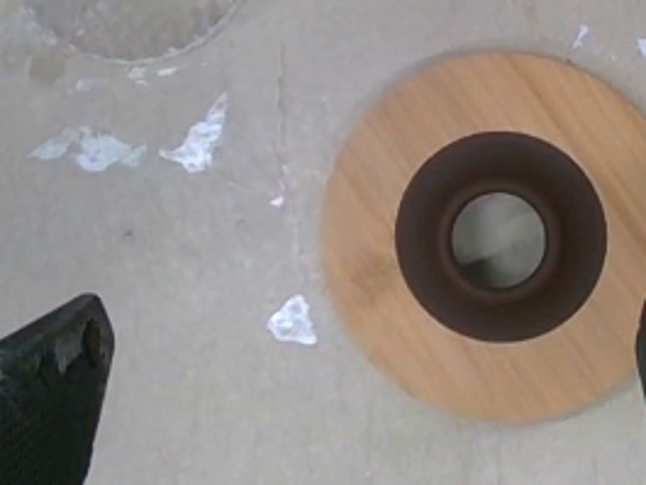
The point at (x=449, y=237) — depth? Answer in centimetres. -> Its depth is about 34.3 centimetres.
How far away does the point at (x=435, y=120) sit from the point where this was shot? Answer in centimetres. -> The camera is 34.1 centimetres from the point at (x=435, y=120).
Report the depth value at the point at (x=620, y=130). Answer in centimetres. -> 32.8 centimetres from the camera.
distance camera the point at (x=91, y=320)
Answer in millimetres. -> Roughly 149 millimetres from the viewpoint.
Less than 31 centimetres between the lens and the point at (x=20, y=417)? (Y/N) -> Y
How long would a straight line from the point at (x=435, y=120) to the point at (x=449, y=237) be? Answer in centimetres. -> Best guess: 3.9 centimetres.
